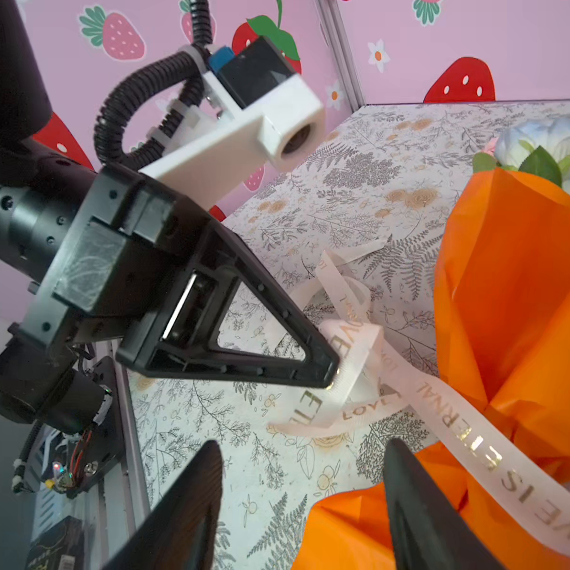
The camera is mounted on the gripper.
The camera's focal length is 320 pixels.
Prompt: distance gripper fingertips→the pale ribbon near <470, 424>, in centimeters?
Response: About 12.3 cm.

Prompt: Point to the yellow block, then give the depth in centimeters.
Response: This photo doesn't show any yellow block.

